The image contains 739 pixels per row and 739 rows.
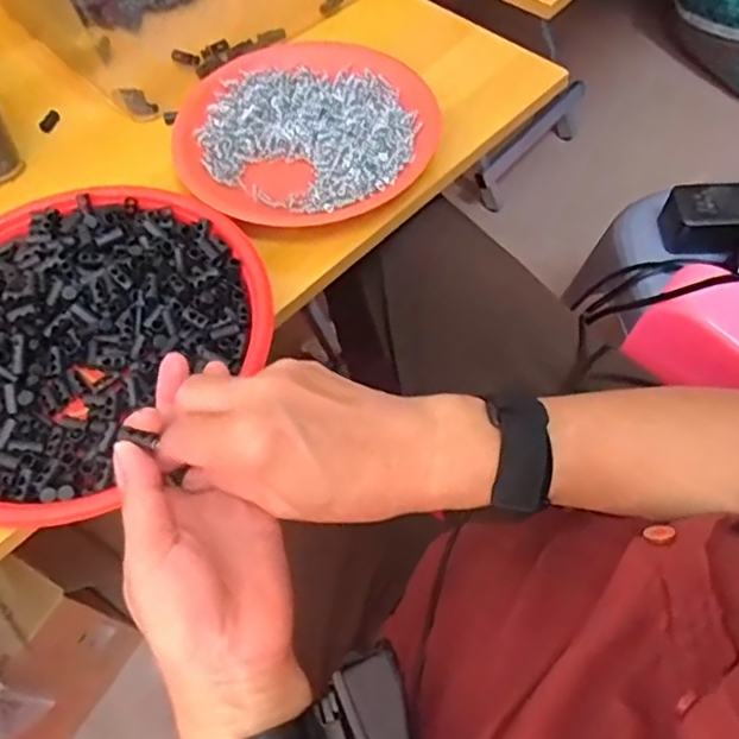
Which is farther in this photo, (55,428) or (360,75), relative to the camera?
(360,75)

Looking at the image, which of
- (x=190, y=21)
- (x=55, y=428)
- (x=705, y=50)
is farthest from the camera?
(x=705, y=50)

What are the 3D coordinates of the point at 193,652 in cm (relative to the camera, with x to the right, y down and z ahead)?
(-7.4, 11.9, 28.1)

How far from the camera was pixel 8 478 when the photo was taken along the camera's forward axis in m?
0.373

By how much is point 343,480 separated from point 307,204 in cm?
25.8

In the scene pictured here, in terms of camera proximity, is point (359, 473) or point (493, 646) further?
point (493, 646)

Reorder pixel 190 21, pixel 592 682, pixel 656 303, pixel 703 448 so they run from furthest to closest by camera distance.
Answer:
1. pixel 190 21
2. pixel 656 303
3. pixel 703 448
4. pixel 592 682

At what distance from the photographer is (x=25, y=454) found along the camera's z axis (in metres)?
0.380

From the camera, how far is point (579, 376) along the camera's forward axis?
1.547 feet

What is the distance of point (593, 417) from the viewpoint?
0.321 m

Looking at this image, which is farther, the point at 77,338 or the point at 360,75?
the point at 360,75

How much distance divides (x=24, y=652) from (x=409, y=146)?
1.848 ft

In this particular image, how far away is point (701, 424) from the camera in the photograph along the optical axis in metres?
0.316

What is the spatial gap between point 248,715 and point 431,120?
404 millimetres

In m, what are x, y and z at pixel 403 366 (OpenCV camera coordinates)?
(0.027, -0.002, 0.530)

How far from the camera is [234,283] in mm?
433

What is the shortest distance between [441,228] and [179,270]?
20.2 centimetres

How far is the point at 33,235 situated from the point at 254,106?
0.630 ft

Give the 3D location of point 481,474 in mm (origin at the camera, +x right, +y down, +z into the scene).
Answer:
(50, 47, 295)

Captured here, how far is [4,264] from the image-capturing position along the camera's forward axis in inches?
17.42

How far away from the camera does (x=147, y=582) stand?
28.5 cm

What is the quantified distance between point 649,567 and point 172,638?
0.202 metres

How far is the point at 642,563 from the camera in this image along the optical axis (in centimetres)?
28.1
